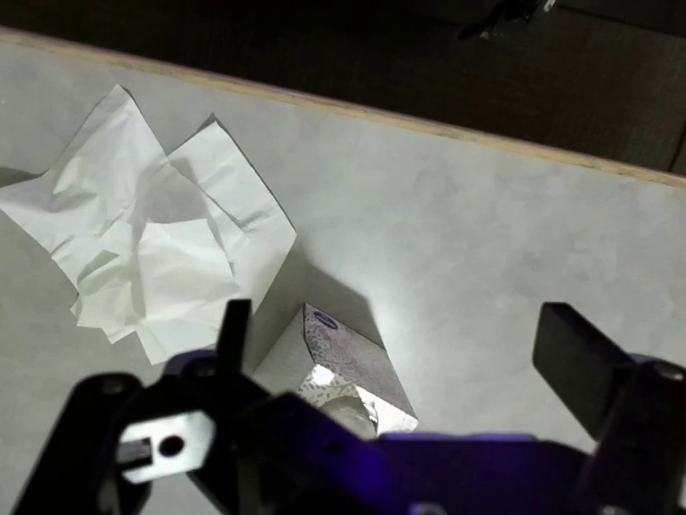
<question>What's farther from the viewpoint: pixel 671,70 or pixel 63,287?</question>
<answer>pixel 671,70</answer>
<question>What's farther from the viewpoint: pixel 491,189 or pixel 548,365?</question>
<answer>pixel 491,189</answer>
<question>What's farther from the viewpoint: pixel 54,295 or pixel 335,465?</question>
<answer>pixel 54,295</answer>
